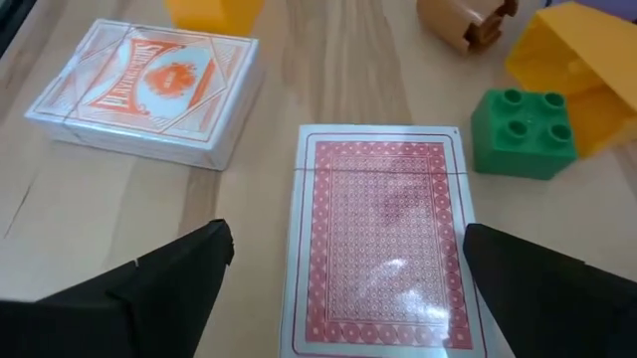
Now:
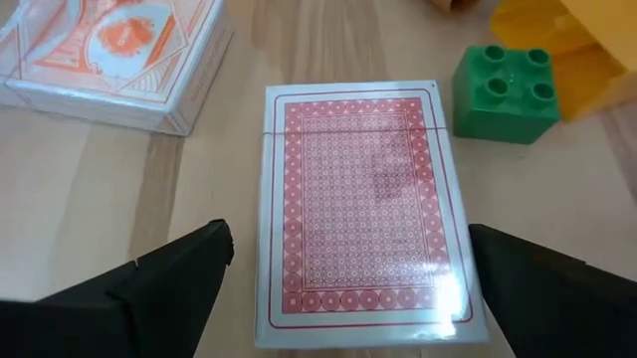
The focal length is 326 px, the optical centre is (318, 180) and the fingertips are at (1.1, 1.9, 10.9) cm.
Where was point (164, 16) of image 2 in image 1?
[205, 60]
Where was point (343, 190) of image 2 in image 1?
[367, 227]
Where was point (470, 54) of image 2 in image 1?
[490, 97]
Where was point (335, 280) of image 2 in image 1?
[356, 313]
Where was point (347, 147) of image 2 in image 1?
[373, 186]
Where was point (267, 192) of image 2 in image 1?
[296, 224]
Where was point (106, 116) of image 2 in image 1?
[152, 152]
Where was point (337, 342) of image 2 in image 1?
out of view
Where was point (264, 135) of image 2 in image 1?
[295, 171]
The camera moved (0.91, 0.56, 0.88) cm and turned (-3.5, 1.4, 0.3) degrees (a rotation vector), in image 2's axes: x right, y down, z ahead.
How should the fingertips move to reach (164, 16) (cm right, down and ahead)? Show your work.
Match in image 1: (205, 60)
Lens distortion: small
With the camera's turn undone = (205, 60) rotated by (3.5, -1.4, -0.3) degrees = (192, 36)
Disparity in x = 192 - 164 = 28 px
Pixels from centre = 192 - 318 = -126 px
Depth = (focal length · move right - pixels from centre · move ahead) / disparity = (326 · 0.91 - (-126) · 0.88) / 28 = (296.66 - (-110.88)) / 28 = 407.54 / 28 = 14.6 cm
Right of the camera = (x - centre x) · depth / focal length = (164 - 318) · 14.6 / 326 = -6.9 cm
Down from the camera = (y - centre y) · depth / focal length = (16 - 180) · 14.6 / 326 = -7.3 cm
From the fingertips = (right, down, depth) - fingertips = (-6.9, -7.3, 14.6) - (1.1, 1.9, 10.9) = (-8.0, -9.2, 3.7) cm
Would closing now pinch that exact spot? no
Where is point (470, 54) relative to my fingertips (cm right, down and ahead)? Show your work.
Match in image 1: (490, 97)
Lens distortion: small
With the camera's turn undone = (490, 97) rotated by (3.5, -1.4, -0.3) degrees = (482, 76)
Disparity in y = 76 - 54 = 22 px
Pixels from centre = 76 - 180 = -104 px
Depth = (focal length · move down - pixels from centre · move ahead) / disparity = (326 · 0.56 - (-104) · 0.88) / 22 = (182.56 - (-91.52)) / 22 = 274.08 / 22 = 12.5 cm
Right of the camera = (x - centre x) · depth / focal length = (470 - 318) · 12.5 / 326 = 5.8 cm
Down from the camera = (y - centre y) · depth / focal length = (54 - 180) · 12.5 / 326 = -4.8 cm
From the fingertips = (right, down, depth) - fingertips = (5.8, -4.8, 12.5) - (1.1, 1.9, 10.9) = (4.7, -6.7, 1.6) cm
Would closing now pinch that exact spot? no
